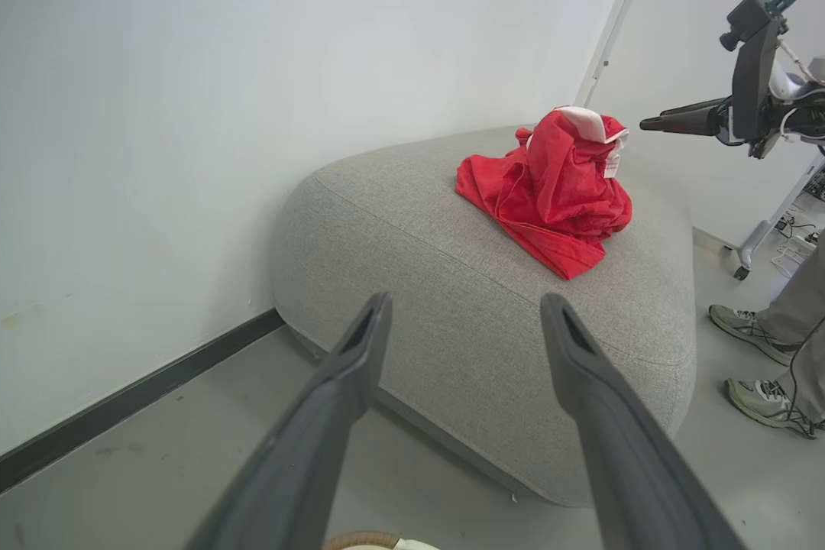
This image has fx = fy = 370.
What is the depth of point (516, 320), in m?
0.40
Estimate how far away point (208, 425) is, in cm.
50.9
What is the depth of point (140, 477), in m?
0.43
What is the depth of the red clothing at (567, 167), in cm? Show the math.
Actual size ~ 17.1 cm
Endpoints: (511, 235), (610, 117)
Apparent size = sqrt((610 - 511)**2 + (235 - 117)**2) = 154 px
Depth = focal length * actual size / apparent size = 370 * 17.1 / 154 = 41.1 cm
